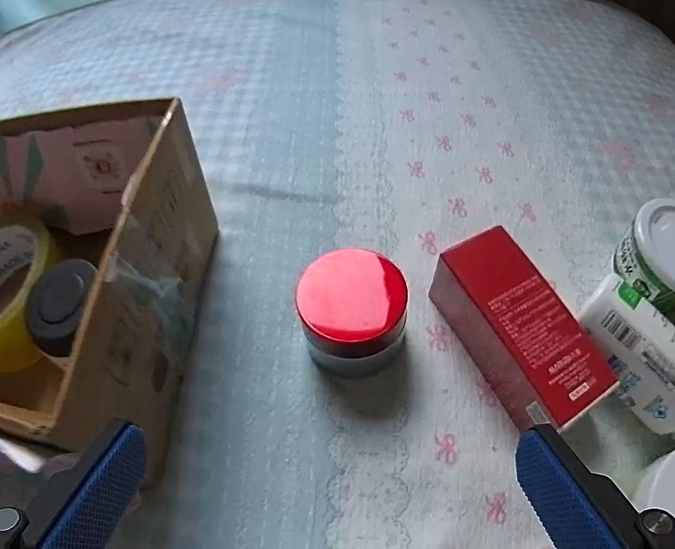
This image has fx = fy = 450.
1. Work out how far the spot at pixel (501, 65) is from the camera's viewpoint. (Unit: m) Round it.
0.38 metres
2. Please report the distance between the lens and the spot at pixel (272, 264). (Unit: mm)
266 millimetres
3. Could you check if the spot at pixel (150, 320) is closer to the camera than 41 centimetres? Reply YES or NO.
YES
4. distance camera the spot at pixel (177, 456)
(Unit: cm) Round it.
20 centimetres
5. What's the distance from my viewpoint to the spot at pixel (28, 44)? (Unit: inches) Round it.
20 inches
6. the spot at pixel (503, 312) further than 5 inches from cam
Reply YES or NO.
YES
